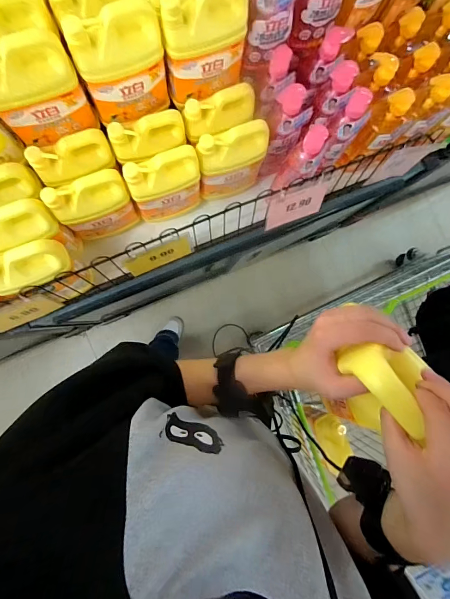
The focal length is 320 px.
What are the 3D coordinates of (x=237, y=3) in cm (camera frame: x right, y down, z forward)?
(2.0, -47.7, 51.1)

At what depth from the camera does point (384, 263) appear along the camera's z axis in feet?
5.187

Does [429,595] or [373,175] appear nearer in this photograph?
[373,175]

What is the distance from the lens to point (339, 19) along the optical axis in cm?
63.0

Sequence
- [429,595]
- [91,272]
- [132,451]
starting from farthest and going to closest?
[429,595] → [91,272] → [132,451]

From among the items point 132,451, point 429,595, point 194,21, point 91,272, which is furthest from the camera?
point 429,595

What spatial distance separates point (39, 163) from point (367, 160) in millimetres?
666

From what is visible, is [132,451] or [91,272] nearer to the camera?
[132,451]

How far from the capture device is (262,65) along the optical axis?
0.630 metres

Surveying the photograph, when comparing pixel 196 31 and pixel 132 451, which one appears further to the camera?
pixel 196 31

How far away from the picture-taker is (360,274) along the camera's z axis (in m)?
1.573

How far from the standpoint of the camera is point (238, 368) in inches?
14.25

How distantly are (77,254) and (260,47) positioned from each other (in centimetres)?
55.7

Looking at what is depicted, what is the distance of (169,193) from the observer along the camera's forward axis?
651mm

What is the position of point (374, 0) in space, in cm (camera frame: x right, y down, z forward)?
(28.6, -57.2, 60.7)

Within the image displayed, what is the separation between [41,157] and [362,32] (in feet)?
2.189

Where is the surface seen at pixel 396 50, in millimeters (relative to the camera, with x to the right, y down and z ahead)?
(373, -543, 693)

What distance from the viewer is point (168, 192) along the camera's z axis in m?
0.648

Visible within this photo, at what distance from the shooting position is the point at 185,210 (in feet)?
2.535

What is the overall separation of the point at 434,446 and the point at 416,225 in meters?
1.655

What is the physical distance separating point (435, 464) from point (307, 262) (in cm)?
133.7

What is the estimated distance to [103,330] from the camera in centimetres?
141.5

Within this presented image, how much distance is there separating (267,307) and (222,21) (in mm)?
1121
